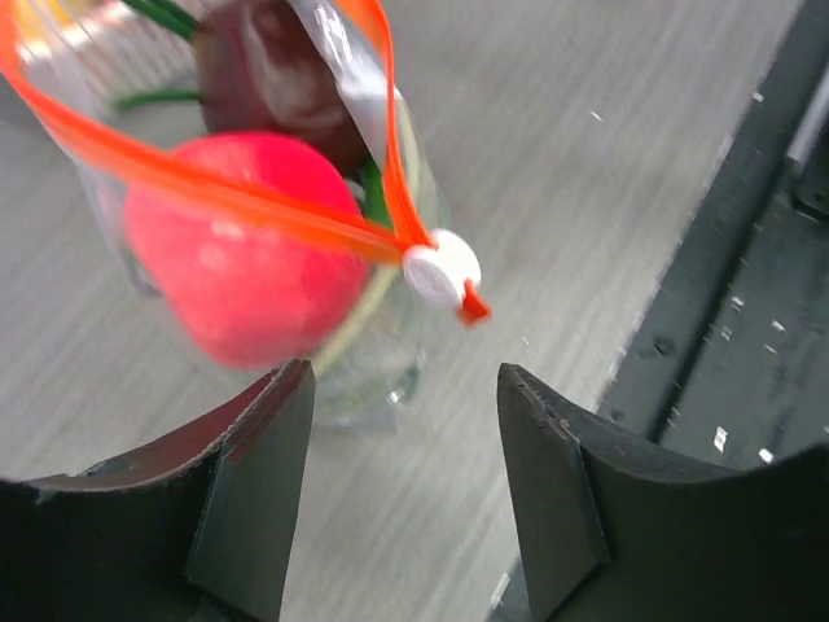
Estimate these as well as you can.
How far would my fingertips travel in a straight line to get to the red fruit near <257, 297>?
0.051m

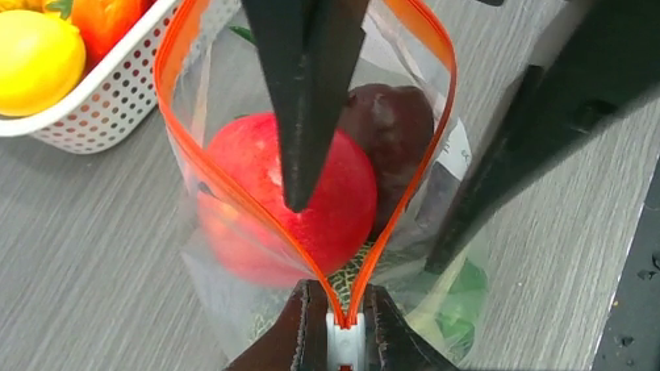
How far would my fingertips travel in a straight line to get to the dark purple fruit near <388, 120>?
0.133m

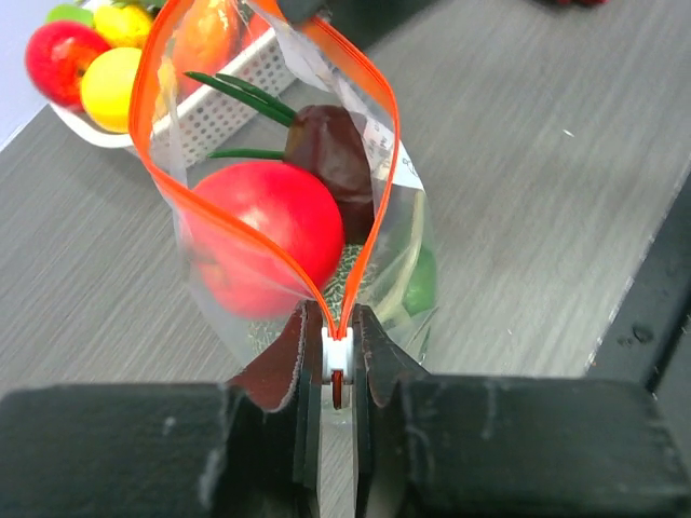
How far would my fingertips travel in a straight line to get to the red fruit near <63, 48>?
0.389m

